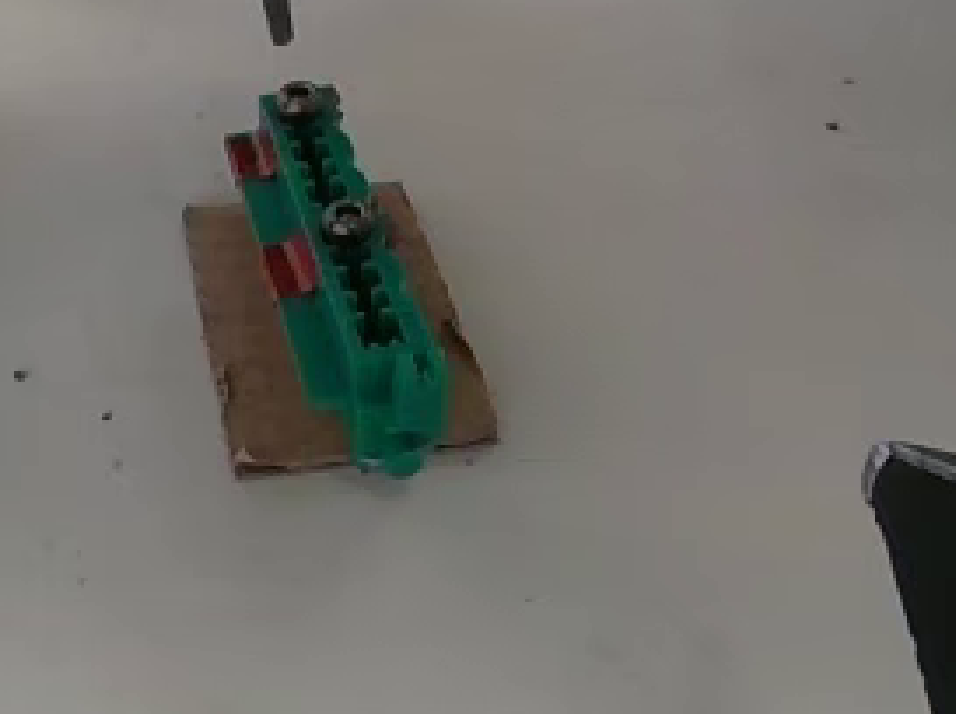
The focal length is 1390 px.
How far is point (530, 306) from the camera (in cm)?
15.7
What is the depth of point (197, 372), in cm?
15.1
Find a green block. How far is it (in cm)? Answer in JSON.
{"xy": [365, 355], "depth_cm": 13.1}
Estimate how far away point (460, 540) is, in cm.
13.6
